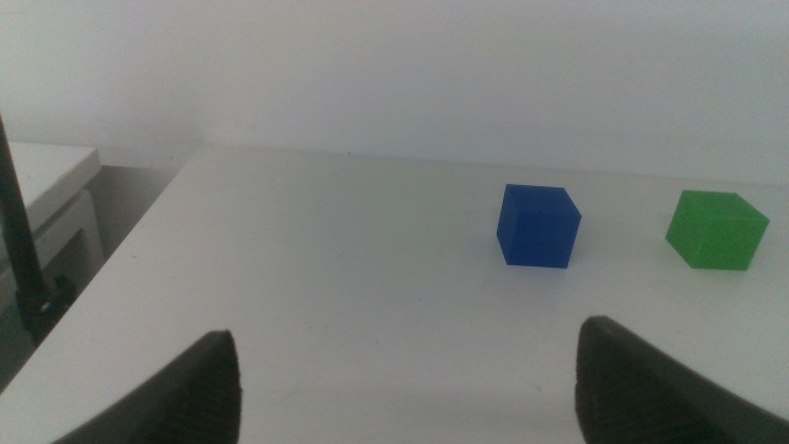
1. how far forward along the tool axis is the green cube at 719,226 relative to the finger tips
Around 31.8 centimetres
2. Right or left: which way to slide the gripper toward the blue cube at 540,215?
Right
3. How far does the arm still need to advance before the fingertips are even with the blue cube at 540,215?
Around 30.8 centimetres
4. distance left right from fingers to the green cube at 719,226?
26.0 centimetres right
